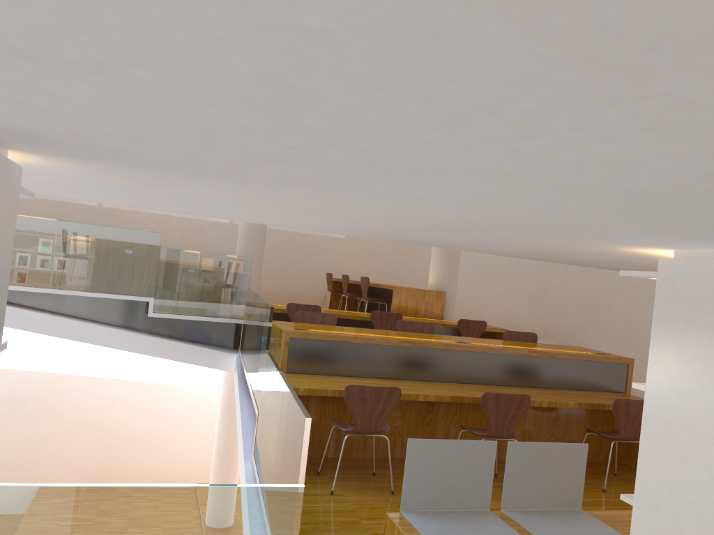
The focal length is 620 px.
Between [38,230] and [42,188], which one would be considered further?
[38,230]

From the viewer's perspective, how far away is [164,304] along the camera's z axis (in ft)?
23.8

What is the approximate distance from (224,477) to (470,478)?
7.23m

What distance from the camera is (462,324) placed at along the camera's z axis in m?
7.37

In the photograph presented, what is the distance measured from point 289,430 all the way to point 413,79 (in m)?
2.65

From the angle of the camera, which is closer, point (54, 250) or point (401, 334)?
point (401, 334)

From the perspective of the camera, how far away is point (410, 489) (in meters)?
2.80

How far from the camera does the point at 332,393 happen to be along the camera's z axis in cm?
413

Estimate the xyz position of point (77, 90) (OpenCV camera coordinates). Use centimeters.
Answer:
(-32, -20, 70)

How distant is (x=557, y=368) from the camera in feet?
17.3

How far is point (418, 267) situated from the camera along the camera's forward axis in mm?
12253

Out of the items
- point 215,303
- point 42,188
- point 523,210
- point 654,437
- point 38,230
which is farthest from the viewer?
point 215,303

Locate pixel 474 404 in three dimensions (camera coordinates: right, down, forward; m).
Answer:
(0.95, 1.11, 5.00)

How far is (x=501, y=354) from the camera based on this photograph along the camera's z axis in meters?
5.12

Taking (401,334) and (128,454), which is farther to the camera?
(128,454)

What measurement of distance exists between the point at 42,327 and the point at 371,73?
7.14 metres

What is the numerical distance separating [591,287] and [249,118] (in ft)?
27.0

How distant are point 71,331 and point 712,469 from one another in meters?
6.68

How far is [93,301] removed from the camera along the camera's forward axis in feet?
23.5

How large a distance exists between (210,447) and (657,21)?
38.0ft

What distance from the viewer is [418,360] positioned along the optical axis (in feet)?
16.1

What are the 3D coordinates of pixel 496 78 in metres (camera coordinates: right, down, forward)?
(0.11, -0.16, 0.51)

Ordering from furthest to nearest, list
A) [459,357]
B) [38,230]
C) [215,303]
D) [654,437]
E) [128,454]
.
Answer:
[128,454] → [215,303] → [38,230] → [459,357] → [654,437]
